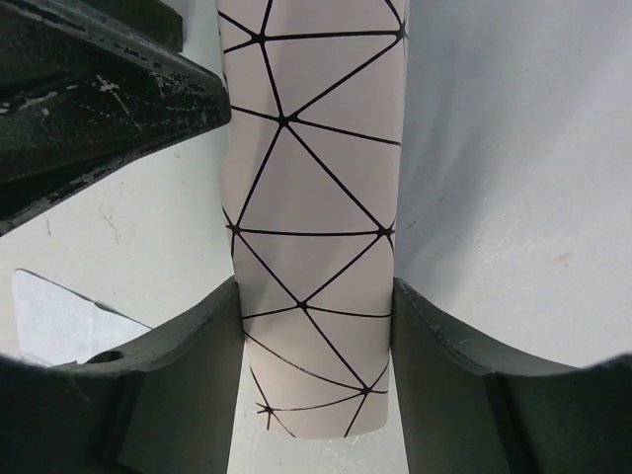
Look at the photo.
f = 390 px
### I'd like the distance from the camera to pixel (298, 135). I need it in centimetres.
approx. 10.7 centimetres

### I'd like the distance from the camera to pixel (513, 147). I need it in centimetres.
approx. 12.5 centimetres

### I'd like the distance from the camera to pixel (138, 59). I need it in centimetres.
approx. 8.6 centimetres

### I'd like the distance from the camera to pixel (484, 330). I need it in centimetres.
approx. 15.9 centimetres

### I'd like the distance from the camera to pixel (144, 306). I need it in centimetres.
approx. 20.1 centimetres

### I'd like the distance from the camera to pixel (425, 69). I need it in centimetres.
approx. 12.1 centimetres

